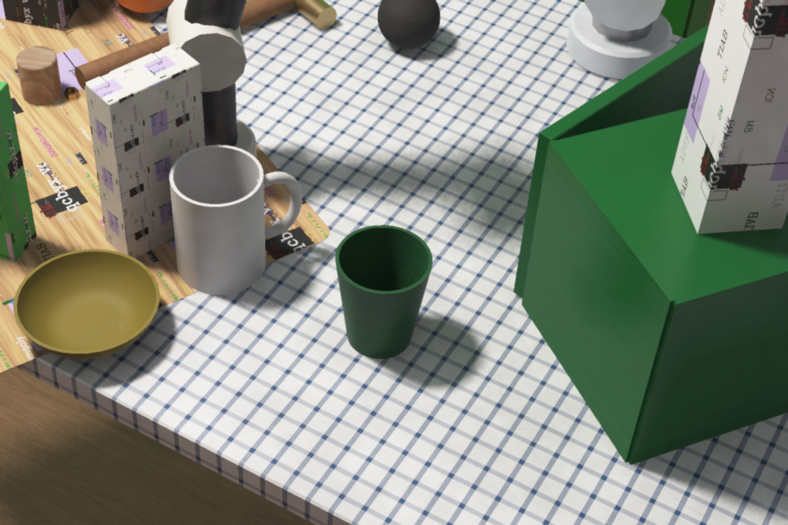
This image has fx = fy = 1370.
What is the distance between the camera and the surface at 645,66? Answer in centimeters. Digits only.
114.6
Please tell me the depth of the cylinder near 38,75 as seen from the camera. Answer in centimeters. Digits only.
133.4
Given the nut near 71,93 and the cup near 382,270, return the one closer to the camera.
cup
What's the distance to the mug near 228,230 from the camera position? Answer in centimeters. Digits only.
113.9
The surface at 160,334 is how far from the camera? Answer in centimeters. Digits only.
115.6
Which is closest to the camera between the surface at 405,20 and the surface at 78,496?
surface at 405,20
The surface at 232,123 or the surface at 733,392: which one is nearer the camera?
surface at 733,392
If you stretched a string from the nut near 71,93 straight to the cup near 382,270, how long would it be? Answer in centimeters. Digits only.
42.3
